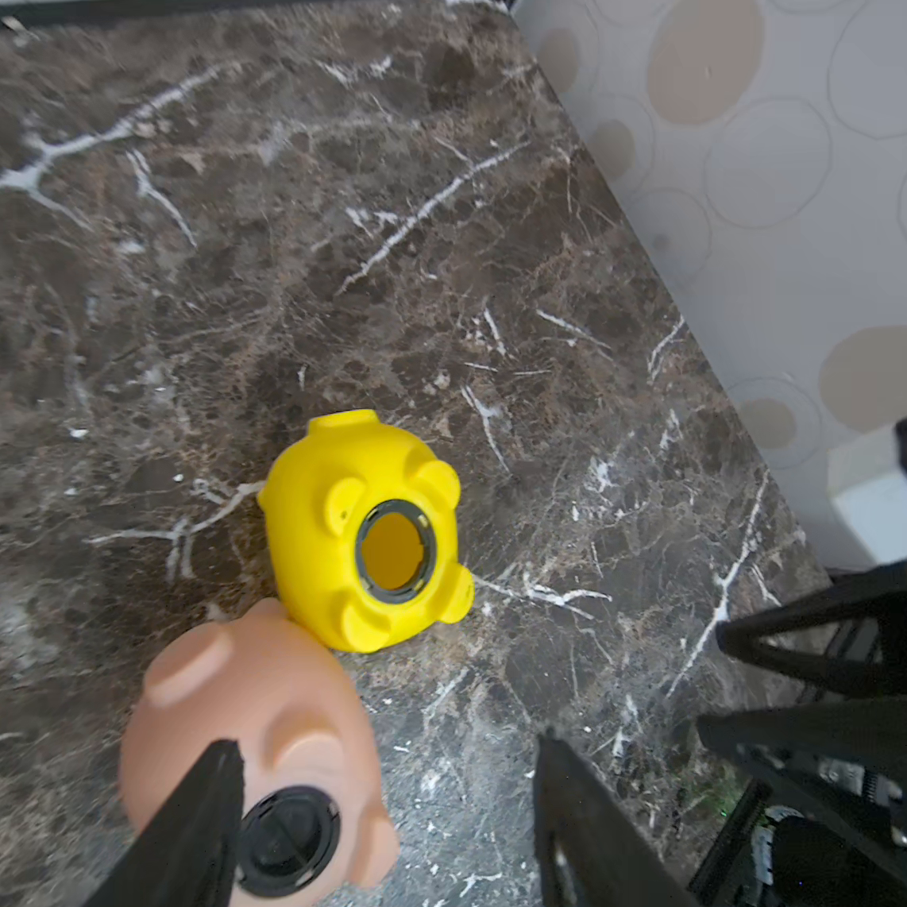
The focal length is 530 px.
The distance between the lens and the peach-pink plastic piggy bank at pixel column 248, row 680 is 212 millimeters.
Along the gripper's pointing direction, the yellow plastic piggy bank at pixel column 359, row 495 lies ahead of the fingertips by 146 millimeters.
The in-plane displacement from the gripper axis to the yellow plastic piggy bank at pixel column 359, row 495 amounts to 12 millimeters to the left and 31 millimeters down.
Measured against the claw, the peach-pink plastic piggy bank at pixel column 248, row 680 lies left.
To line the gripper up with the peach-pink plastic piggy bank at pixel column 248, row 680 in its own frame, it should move 55 millimeters to the left and 78 millimeters down.
